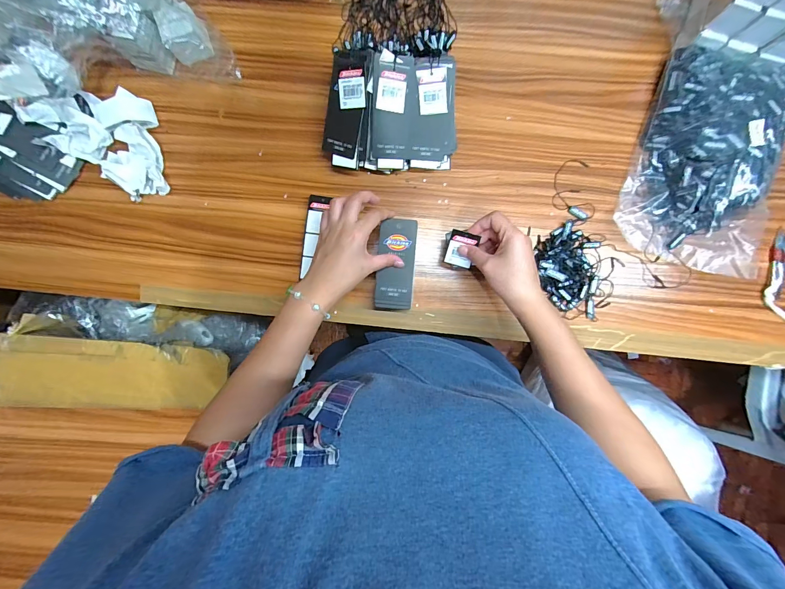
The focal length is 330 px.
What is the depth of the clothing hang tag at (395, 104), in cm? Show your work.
Opposite edges: (390, 51), (389, 170)
Real span ≈ 15.3 cm
Span in pixels = √((390 - 389)² + (170 - 51)²) = 119 px
Depth = focal length · real span / span in pixels = 330 · 15.3 / 119 = 42.4 cm
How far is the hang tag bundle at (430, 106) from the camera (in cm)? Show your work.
Opposite edges: (442, 57), (436, 170)
Real span ≈ 15.0 cm
Span in pixels = √((442 - 436)² + (170 - 57)²) = 113 px
Depth = focal length · real span / span in pixels = 330 · 15.0 / 113 = 43.8 cm
